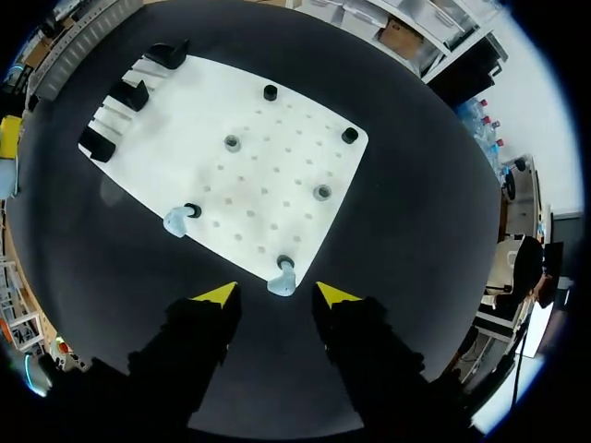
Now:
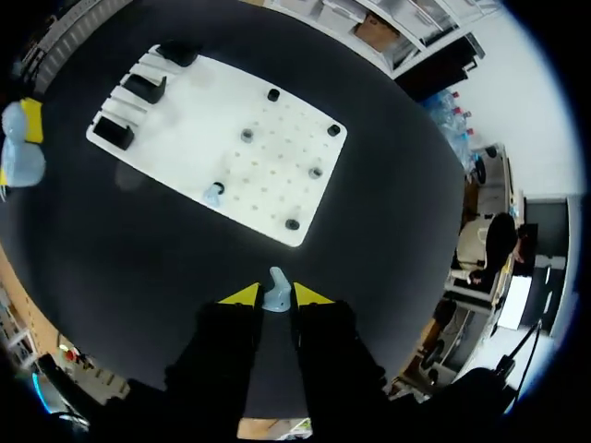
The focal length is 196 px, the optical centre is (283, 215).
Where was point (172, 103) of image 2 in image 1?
[156, 110]
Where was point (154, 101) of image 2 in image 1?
[138, 108]
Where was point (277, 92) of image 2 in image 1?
[274, 89]
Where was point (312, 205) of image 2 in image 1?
[316, 236]
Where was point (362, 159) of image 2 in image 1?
[388, 174]
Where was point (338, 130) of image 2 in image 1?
[356, 135]
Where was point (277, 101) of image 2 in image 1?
[275, 100]
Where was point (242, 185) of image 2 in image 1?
[223, 208]
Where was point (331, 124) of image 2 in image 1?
[347, 127]
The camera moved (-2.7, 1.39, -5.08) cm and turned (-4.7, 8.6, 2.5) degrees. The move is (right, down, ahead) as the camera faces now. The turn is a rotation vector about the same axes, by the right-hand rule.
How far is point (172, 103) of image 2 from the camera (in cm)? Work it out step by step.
Same point in image 1: (156, 110)
Lens distortion: too large to triangulate
Estimated depth ≈ 16.2 cm
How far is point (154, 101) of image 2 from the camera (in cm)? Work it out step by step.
Same point in image 1: (138, 108)
Lens distortion: too large to triangulate
Estimated depth ≈ 14.6 cm
